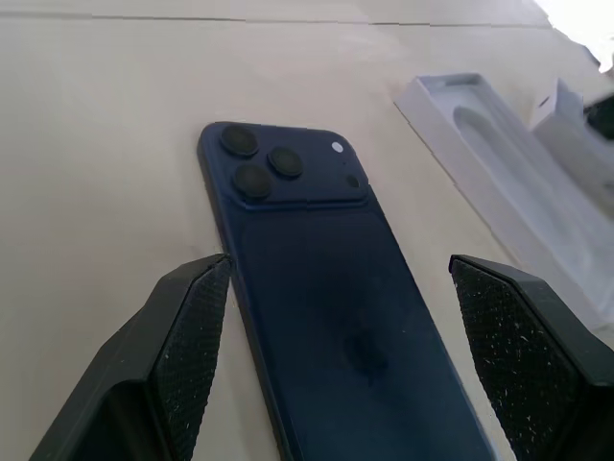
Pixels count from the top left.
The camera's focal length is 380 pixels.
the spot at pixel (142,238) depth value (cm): 12.1
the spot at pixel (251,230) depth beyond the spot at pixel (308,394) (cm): 2.3
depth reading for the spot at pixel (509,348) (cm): 7.4
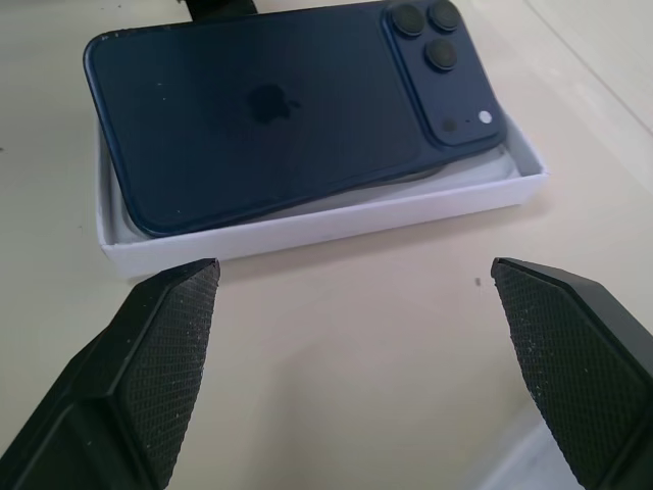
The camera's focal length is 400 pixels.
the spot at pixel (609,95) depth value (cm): 25.9
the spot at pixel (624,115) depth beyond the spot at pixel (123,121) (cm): 10.6
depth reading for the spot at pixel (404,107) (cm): 17.8
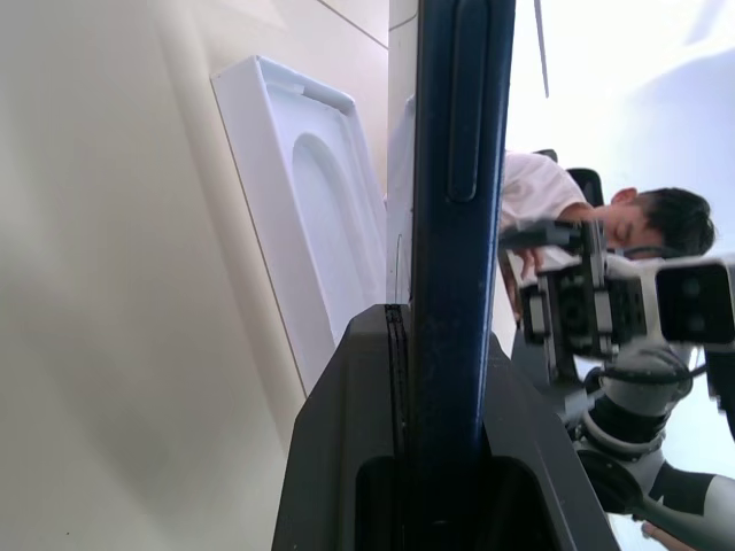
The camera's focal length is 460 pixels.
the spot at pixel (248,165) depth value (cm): 23.4
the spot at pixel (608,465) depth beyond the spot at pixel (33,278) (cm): 23.4
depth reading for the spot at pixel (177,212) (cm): 19.6
